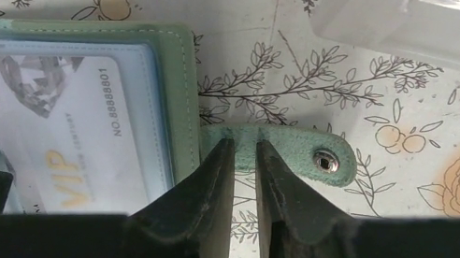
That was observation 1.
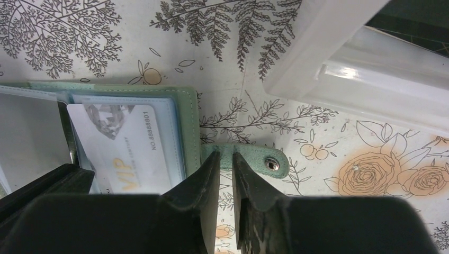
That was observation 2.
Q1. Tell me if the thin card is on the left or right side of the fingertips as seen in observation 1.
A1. left

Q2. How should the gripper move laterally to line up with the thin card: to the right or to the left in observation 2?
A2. left

